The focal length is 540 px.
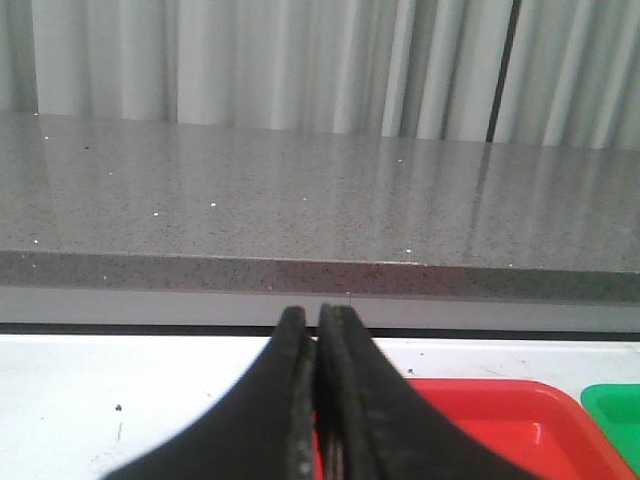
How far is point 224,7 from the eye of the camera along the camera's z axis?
107.3cm

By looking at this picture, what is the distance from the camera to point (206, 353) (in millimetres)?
570

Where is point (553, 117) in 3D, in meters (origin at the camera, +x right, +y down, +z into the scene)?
(0.534, -0.281, 1.229)

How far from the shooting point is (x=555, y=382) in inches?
22.34

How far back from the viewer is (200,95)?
1127 millimetres

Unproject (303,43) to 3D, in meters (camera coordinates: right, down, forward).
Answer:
(-0.034, -0.414, 1.117)

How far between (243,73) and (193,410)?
0.84 metres

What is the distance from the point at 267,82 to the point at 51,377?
79.4 cm

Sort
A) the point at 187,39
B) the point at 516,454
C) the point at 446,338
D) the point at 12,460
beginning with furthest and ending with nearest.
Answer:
the point at 187,39 > the point at 446,338 > the point at 516,454 > the point at 12,460

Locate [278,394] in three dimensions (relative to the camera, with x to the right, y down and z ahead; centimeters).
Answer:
(-0.6, 2.3, 8.2)

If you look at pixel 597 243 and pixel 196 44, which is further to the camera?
pixel 196 44

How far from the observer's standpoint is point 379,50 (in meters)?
1.14

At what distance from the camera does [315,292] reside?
590 millimetres

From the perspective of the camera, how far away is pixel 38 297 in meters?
0.57

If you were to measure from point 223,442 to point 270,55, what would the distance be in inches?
44.29

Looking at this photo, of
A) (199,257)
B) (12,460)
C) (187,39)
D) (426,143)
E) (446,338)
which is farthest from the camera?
(426,143)

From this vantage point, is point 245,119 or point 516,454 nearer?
point 516,454

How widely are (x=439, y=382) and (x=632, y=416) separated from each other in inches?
7.25

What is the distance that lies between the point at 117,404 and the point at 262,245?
21.2cm

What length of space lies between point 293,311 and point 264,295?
474 mm

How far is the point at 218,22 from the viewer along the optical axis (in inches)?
42.32

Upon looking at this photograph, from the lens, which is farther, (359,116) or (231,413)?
(359,116)

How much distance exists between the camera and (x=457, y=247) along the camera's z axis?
63.9 cm
